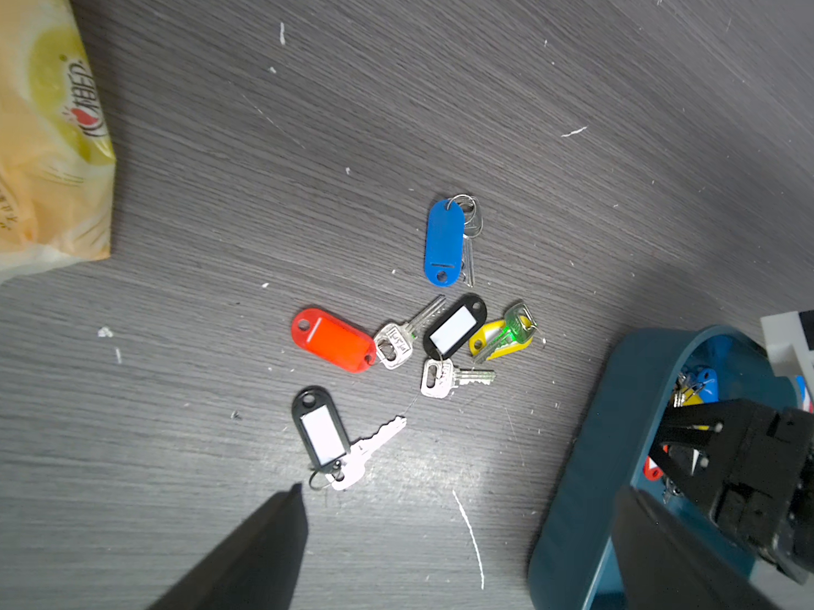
If the gripper's shell got scuffed by the red tag at pixel column 335, row 339, which side, left or right in the camera's view, would the scuff least likely be on? -> right
Does the blue tag at pixel column 443, row 241 sit sideways between the black-tagged key at pixel column 318, row 424 and the image's right edge? -> yes
Of the black-tagged key at pixel column 318, row 424 and the blue tag at pixel column 443, row 241, how many sit further right in the photo than the blue tag at pixel column 443, row 241: one or none? -> none
